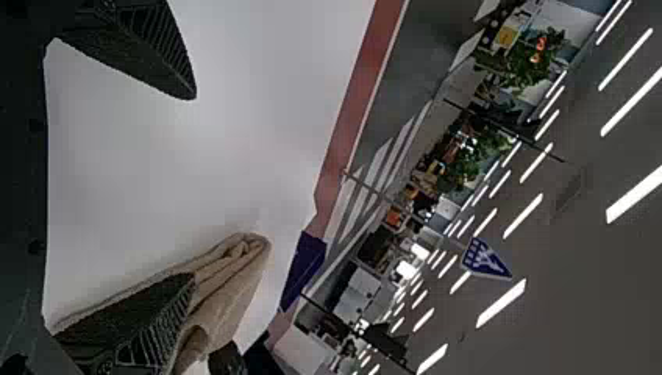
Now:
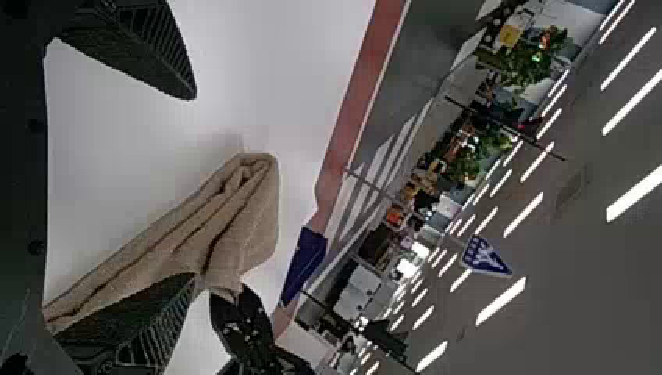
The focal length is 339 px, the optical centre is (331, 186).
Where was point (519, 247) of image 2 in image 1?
[519, 249]
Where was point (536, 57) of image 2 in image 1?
[533, 58]
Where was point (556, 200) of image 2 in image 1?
[556, 201]
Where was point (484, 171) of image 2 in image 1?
[483, 172]
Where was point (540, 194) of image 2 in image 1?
[540, 195]
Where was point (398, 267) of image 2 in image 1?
[398, 269]
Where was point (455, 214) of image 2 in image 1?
[454, 216]
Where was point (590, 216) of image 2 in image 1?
[590, 217]
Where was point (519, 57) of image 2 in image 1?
[517, 58]
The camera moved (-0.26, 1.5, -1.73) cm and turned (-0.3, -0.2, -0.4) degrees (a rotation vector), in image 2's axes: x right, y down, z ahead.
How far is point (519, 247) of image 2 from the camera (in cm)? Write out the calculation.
Match in image 1: (519, 249)
Lens distortion: small
Corrected for the turn = (519, 249) rotated by (0.3, 0.2, 0.4) degrees = (520, 249)
Parallax in y = 249 - 247 = 2 px, too small to triangulate
Depth ≈ 584.4 cm
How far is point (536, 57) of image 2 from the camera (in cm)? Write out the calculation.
Match in image 1: (533, 58)
Lens distortion: small
Corrected for the turn = (533, 58) rotated by (0.3, 0.2, 0.4) degrees = (536, 57)
Parallax in x = 536 - 536 = 0 px, too small to triangulate
Depth ≈ 766.8 cm
